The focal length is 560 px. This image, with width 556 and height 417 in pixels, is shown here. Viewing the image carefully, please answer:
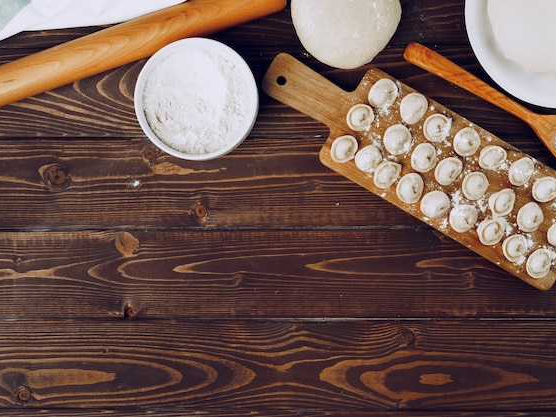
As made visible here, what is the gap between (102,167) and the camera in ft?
2.48

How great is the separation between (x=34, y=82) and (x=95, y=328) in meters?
0.33

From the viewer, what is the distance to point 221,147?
69 cm

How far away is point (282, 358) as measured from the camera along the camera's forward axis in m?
0.75

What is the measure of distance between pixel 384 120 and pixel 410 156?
0.06 metres

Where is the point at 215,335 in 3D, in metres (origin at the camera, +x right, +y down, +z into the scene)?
(-0.08, 0.17, 0.76)

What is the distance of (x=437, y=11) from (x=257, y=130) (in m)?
0.28

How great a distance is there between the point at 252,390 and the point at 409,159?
14.6 inches

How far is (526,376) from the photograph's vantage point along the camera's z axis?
0.74m

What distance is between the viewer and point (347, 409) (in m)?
0.75

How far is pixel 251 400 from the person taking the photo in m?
0.76

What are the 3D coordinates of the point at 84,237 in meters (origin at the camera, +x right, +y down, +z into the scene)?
(-0.26, 0.04, 0.76)

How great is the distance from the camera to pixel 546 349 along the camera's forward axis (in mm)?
733

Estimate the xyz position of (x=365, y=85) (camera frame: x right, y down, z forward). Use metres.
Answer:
(0.11, -0.16, 0.71)

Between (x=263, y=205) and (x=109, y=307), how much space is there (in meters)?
0.25

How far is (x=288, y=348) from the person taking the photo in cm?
75

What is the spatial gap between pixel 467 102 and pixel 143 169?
1.42 feet

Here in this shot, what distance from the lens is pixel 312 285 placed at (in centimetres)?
75
